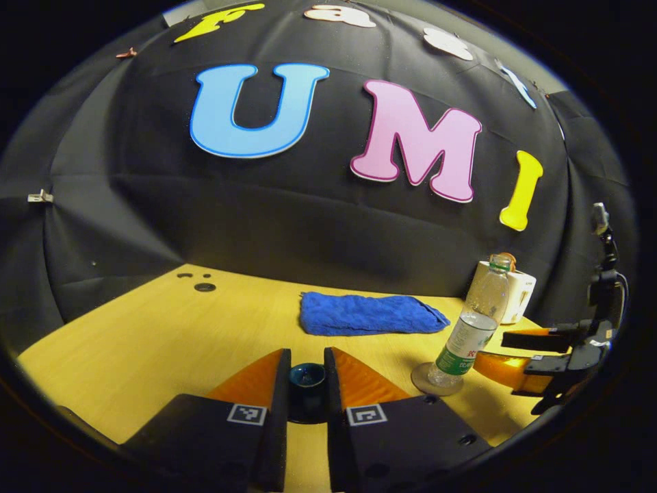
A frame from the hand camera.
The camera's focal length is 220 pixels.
| 3D distance between point <413, 176> and point <331, 230> (centimeters) | 9 |
| camera depth of point <331, 230> (centimeters) | 18 |
| closest between point <229, 261> and point <344, 100> | point <344, 100> |
